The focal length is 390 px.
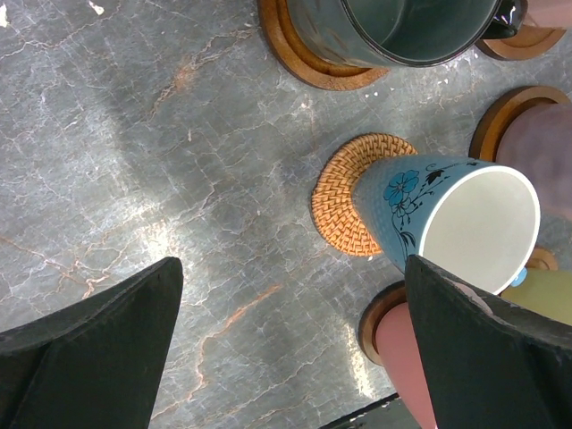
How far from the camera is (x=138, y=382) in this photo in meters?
0.107

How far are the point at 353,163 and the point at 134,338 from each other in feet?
0.709

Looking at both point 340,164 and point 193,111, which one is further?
point 340,164

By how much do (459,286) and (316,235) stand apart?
0.655 ft

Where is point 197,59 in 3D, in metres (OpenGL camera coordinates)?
(-0.055, 0.096, -0.241)

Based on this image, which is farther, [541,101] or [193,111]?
[541,101]

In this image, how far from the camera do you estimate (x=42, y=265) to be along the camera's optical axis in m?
0.254

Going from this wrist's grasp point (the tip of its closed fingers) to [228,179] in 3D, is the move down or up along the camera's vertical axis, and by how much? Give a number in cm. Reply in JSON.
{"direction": "up", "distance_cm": 4.4}

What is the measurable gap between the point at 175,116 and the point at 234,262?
4.40 inches

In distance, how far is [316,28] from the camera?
0.205 metres

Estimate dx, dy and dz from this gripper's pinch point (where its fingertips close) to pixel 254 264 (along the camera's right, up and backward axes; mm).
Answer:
(-26, -19, -147)

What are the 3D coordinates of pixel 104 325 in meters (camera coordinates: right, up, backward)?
(-0.042, -0.025, -0.089)

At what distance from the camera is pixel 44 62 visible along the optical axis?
220 millimetres

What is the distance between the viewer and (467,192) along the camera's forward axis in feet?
0.736

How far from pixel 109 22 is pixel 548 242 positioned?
42.3cm

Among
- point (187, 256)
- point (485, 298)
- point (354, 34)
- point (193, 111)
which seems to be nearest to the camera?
point (485, 298)

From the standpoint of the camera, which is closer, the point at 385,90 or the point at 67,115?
the point at 67,115

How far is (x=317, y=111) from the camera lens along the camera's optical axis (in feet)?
0.897

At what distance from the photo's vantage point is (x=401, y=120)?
0.964 feet

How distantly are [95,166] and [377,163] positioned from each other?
18.9 centimetres

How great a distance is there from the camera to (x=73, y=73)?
0.226m

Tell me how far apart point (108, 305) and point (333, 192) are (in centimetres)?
21.5

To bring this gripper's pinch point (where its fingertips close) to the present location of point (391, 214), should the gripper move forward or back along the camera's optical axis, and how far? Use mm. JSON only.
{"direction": "forward", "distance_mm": 70}

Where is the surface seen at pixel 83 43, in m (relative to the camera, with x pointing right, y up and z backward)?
(-0.116, 0.098, -0.223)

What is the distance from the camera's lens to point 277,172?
27.9 centimetres

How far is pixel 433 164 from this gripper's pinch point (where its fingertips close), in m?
0.113

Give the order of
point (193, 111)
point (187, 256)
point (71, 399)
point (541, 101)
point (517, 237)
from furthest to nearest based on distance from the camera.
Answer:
point (541, 101), point (187, 256), point (193, 111), point (517, 237), point (71, 399)
